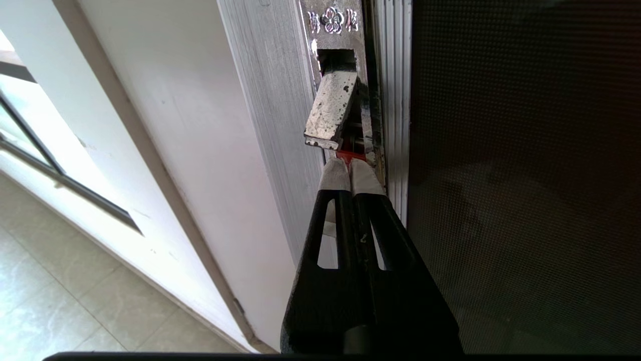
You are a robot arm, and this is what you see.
[request] Tell me if the surface at (254,226) is beyond 100 centimeters from the camera.
[A] No
[B] Yes
[reply] A
[request] distance from camera to the surface at (104,205)?
[A] 158.7 centimeters
[B] 73.1 centimeters
[reply] A
[request] I'm trying to figure out if the surface at (126,161) or the surface at (129,115) is closer to the camera. Which?
[A] the surface at (126,161)
[B] the surface at (129,115)
[reply] B
[request] Is the surface at (226,242) nearer the camera than the surface at (226,84), or is it the reverse?
[A] the surface at (226,84)
[B] the surface at (226,242)
[reply] A
